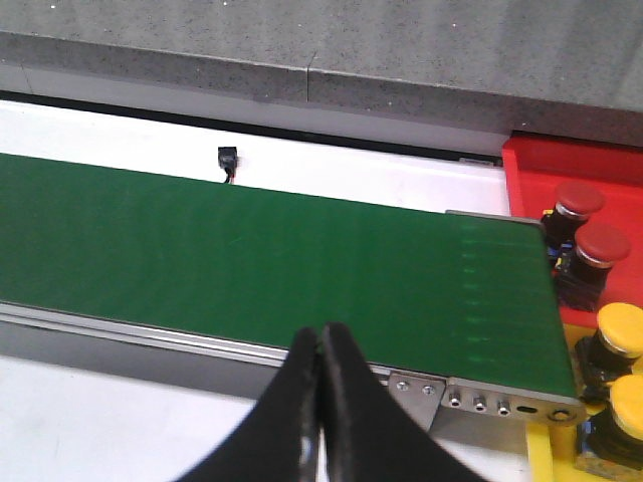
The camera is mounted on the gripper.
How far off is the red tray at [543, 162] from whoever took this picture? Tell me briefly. The red tray at [543, 162] sits 541mm from the camera.
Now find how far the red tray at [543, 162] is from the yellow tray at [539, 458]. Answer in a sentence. The direct distance between the yellow tray at [539, 458] and the red tray at [543, 162] works out to 336mm.
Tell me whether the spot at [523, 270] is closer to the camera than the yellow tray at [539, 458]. No
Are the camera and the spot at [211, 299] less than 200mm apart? No
